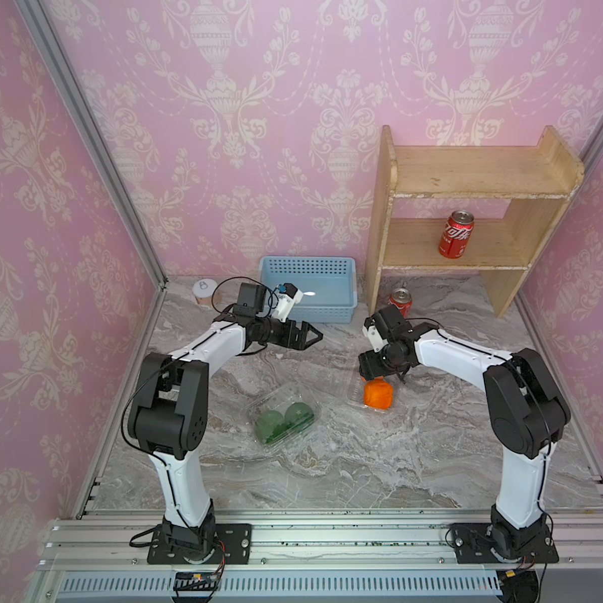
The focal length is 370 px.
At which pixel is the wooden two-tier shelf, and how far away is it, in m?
(505, 250), 0.998 m
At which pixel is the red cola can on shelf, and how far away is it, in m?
(453, 244), 0.949 m
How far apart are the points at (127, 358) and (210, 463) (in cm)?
44.2
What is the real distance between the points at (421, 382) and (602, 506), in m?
0.450
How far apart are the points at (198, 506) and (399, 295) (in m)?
0.695
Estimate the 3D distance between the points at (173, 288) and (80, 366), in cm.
42.2
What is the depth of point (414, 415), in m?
0.934
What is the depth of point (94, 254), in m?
0.918
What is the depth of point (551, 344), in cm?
109.8
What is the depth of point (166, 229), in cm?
112.3
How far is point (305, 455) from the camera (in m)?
0.873
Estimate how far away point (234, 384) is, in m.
0.987
